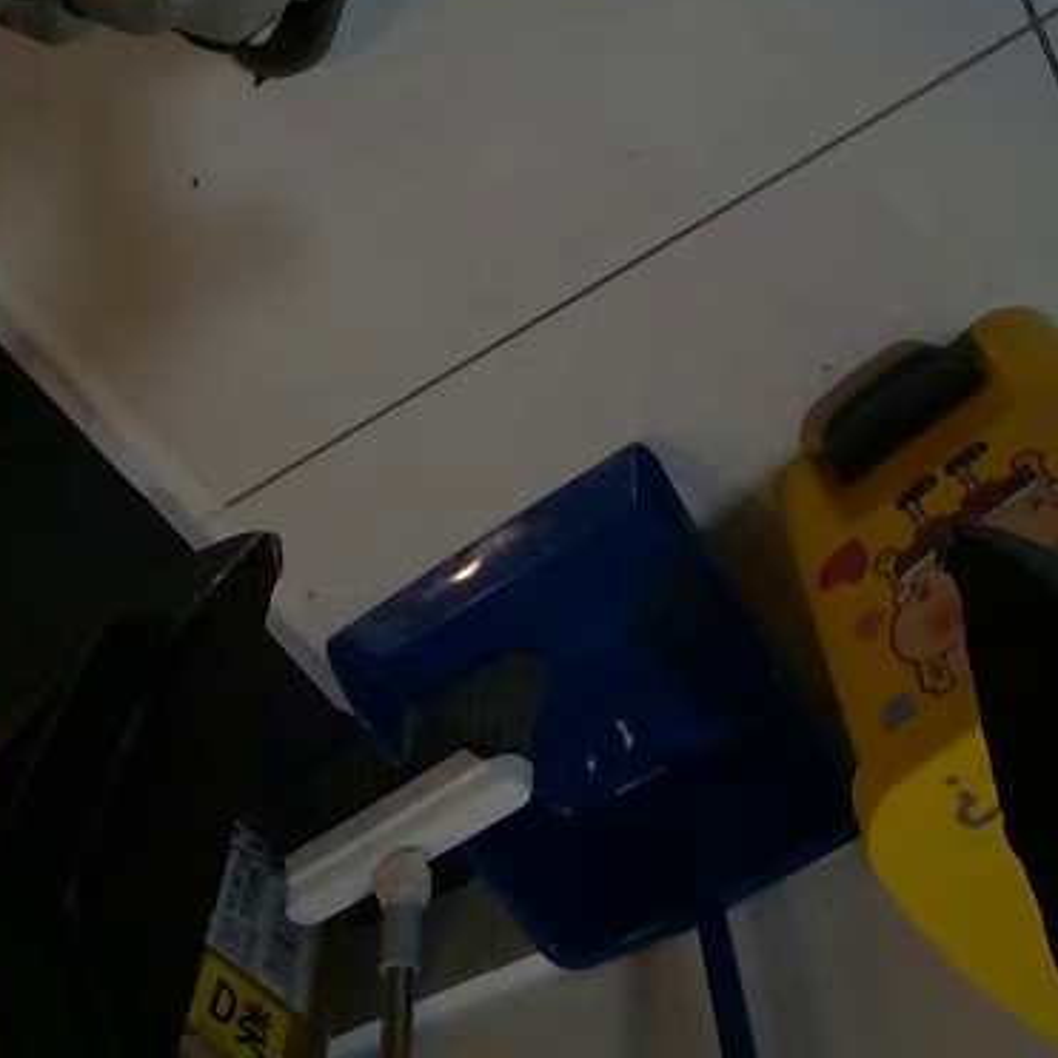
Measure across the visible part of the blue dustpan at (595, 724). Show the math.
Real size ≈ 26.7 cm
Opposite edges: (477, 542), (709, 901)
Size in the image = √((709 - 477)² + (901 - 542)²) = 427 px
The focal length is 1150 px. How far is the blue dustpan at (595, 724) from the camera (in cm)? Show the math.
Depth = focal length × real size / size in the image = 1150 × 26.7 / 427 = 71.9 cm
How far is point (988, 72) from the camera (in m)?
0.625
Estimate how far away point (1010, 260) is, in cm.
66.6
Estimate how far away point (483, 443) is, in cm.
73.2
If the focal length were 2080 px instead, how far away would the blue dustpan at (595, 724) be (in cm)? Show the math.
Depth = focal length × real size / size in the image = 2080 × 26.7 / 427 = 130.1 cm
